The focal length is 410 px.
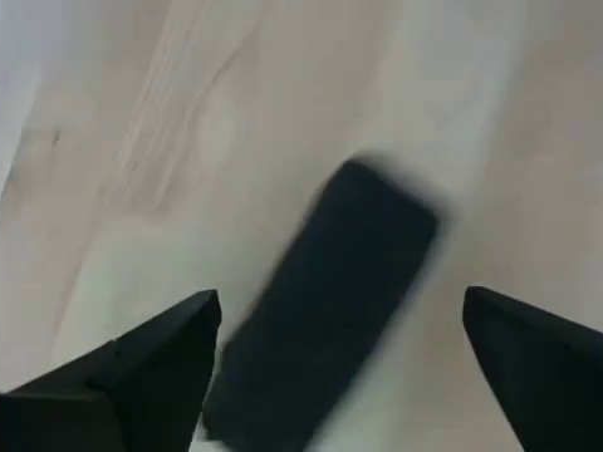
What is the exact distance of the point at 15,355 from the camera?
6.78 inches

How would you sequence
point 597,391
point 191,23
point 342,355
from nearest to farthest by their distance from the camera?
point 597,391, point 342,355, point 191,23

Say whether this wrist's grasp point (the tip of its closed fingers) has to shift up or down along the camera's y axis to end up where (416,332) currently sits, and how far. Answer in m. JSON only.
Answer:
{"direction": "down", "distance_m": 0.020}

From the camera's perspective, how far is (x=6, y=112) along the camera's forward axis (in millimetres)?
179

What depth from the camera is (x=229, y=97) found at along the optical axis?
166 mm

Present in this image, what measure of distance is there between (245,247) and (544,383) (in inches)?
4.40

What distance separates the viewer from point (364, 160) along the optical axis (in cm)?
15.7

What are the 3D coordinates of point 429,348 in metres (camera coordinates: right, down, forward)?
(0.047, 0.046, 0.150)

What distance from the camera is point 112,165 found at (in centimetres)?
17.1

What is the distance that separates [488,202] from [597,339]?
0.084 meters

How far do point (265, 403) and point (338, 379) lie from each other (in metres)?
0.027

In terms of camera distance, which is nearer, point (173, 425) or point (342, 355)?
point (173, 425)

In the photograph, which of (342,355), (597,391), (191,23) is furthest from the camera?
(191,23)

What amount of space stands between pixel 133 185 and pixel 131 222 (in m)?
0.016

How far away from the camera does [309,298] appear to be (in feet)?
0.479

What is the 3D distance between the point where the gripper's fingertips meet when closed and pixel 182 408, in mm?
48

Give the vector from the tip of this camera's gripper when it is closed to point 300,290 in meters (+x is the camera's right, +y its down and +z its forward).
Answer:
(-0.012, 0.003, 0.037)

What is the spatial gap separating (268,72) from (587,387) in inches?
5.74

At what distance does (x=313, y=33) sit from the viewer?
0.163 metres

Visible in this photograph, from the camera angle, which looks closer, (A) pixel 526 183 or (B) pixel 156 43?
(A) pixel 526 183

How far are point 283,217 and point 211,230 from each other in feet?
0.097

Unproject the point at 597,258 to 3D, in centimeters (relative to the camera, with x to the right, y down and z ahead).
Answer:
(10.7, 1.2, 14.4)

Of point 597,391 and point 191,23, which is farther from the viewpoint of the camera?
point 191,23

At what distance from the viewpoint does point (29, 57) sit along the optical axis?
0.179m

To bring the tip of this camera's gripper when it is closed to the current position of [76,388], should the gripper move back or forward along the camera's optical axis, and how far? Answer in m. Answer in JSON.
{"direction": "back", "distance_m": 0.051}

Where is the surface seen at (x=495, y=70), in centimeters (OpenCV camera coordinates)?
(7.3, -5.9, 15.2)

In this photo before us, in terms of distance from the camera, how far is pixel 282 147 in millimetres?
162
